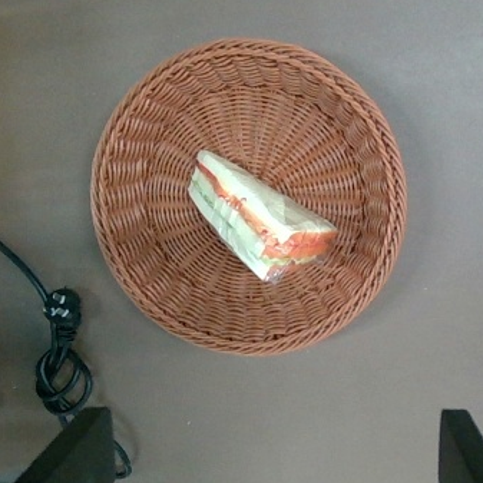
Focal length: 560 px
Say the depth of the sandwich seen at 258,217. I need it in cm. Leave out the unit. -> 46.0
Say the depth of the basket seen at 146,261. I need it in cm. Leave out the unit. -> 55.1
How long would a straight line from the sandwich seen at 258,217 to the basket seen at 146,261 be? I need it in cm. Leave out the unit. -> 15.7
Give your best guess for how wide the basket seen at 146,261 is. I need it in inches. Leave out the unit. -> 11.4
